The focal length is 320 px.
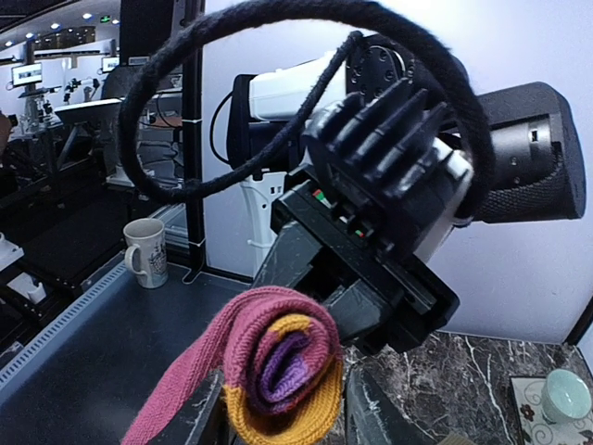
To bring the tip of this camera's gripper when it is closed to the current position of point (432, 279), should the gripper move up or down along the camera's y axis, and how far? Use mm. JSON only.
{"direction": "up", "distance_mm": 28}

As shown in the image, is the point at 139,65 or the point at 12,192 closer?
the point at 139,65

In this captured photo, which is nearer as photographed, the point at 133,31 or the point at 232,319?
the point at 232,319

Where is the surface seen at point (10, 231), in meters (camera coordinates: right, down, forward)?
(-2.577, 0.077, 2.175)

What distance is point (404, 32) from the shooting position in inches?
2.07

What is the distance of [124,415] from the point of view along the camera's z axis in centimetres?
38.6

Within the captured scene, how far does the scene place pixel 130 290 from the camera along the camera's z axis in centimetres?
65.5

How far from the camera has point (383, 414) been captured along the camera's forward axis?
65 mm

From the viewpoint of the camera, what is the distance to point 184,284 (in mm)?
700

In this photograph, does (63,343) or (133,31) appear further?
(133,31)

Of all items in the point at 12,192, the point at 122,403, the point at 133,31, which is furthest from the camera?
the point at 12,192

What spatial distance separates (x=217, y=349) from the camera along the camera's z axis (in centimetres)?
9.6

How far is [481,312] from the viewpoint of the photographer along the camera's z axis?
616mm

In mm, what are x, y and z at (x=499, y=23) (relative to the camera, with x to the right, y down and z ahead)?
(363, -340, 384)

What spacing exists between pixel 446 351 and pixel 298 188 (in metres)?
0.595

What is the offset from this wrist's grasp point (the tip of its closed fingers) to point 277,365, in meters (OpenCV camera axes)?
(-0.003, -0.012, -0.010)

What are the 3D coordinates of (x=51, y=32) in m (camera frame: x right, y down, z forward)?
(-3.297, -2.650, 3.021)

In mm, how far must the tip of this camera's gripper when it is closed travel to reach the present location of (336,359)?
18

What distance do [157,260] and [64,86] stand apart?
12.284 feet

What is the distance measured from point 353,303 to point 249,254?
24.17 inches

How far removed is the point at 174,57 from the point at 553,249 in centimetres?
75.6

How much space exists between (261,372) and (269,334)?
11 millimetres

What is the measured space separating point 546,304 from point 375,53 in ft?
2.449

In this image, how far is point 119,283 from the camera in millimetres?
674

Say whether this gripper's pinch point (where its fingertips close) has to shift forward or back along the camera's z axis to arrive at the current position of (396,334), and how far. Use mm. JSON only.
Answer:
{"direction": "forward", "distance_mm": 46}

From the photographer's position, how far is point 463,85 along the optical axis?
56mm

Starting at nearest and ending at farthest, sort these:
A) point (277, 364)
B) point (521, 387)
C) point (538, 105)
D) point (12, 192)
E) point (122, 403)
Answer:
point (277, 364) < point (538, 105) < point (122, 403) < point (521, 387) < point (12, 192)
